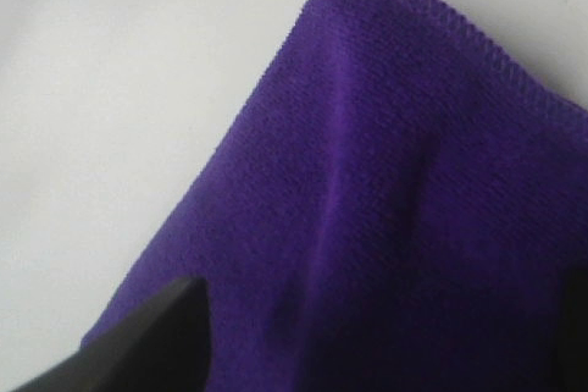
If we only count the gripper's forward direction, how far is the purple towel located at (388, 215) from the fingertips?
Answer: 1.3 cm
